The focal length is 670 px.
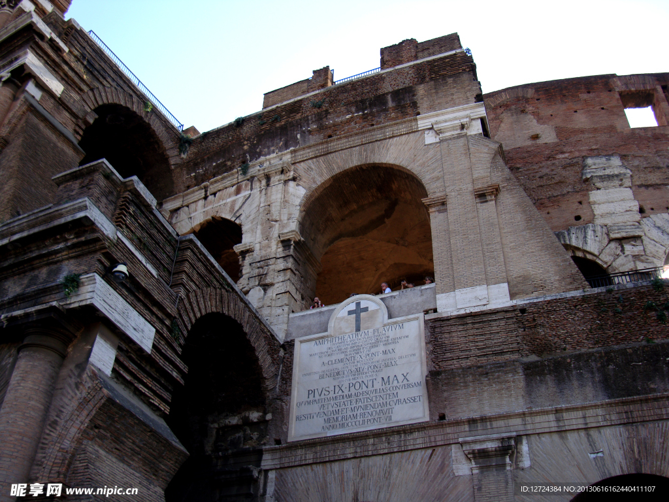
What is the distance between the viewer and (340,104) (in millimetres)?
12789

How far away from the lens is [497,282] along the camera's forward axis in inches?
361

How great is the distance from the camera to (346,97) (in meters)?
12.9

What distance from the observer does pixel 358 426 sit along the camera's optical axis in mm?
8523

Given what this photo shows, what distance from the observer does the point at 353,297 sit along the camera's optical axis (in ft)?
32.6

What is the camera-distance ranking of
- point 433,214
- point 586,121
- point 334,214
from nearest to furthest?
point 433,214 → point 334,214 → point 586,121

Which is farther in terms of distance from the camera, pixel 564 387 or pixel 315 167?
pixel 315 167

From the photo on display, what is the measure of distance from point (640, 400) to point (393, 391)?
2922 millimetres

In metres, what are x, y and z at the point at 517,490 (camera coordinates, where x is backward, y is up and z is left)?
(-7.26, -2.61, -2.00)

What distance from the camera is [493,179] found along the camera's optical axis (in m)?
10.4

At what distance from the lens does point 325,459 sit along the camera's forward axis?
8.41 m

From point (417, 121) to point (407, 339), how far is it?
173 inches

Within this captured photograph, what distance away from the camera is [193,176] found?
1356 centimetres

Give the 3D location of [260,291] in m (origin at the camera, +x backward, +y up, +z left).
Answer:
(-10.70, -0.65, 1.19)

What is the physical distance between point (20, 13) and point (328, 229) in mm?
7074

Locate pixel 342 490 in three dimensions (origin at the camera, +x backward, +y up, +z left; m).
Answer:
(-8.14, -2.93, -0.10)

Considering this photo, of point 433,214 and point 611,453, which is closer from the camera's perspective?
point 611,453

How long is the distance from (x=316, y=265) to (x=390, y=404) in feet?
12.5

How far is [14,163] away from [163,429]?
16.0 feet

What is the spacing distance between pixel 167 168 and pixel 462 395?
8434mm

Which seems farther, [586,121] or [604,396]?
[586,121]

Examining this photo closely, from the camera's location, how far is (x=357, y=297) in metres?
9.92

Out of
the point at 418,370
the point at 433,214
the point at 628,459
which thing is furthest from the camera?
the point at 433,214
